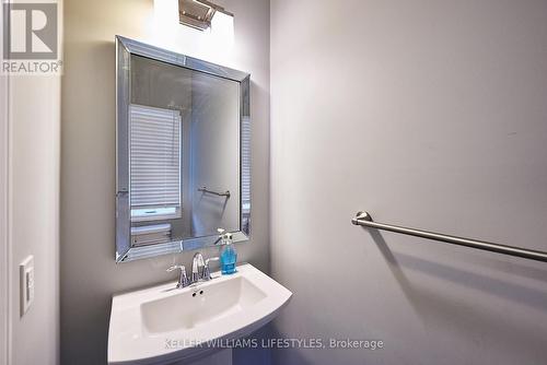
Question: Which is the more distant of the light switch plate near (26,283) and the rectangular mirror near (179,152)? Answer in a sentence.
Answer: Of the light switch plate near (26,283) and the rectangular mirror near (179,152), the one sitting further away is the rectangular mirror.

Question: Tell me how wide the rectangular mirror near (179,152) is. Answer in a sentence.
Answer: The span of the rectangular mirror near (179,152) from edge to edge is 52.9 cm.

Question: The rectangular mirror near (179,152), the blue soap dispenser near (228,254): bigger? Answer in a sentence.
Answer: Going by longest dimension, the larger of the rectangular mirror near (179,152) and the blue soap dispenser near (228,254) is the rectangular mirror.

